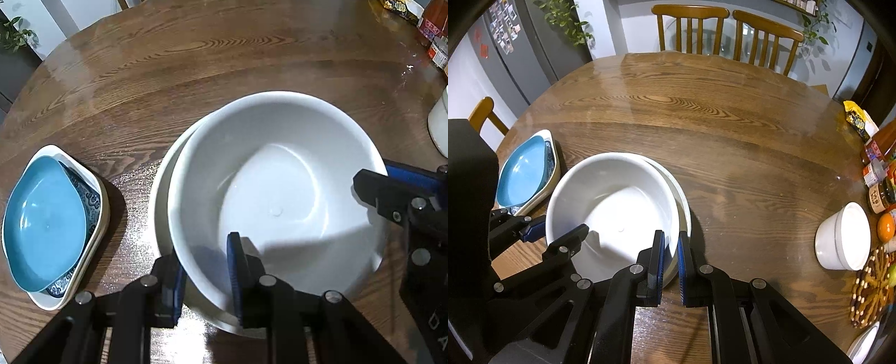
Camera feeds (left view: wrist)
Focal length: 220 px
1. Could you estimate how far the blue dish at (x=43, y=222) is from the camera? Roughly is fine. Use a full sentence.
The z-distance from the camera to the blue dish at (x=43, y=222) is 0.16 m.
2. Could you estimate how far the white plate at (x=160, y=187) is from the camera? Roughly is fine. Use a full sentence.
The z-distance from the camera to the white plate at (x=160, y=187) is 0.12 m.
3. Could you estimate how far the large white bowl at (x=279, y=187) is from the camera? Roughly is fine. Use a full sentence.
The z-distance from the camera to the large white bowl at (x=279, y=187) is 0.13 m.
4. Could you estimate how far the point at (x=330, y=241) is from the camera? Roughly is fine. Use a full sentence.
The z-distance from the camera to the point at (x=330, y=241) is 0.12 m.
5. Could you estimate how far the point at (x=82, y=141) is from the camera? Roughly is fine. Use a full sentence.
The z-distance from the camera to the point at (x=82, y=141) is 0.21 m.
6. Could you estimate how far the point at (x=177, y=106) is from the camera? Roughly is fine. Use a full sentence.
The z-distance from the camera to the point at (x=177, y=106) is 0.21 m.
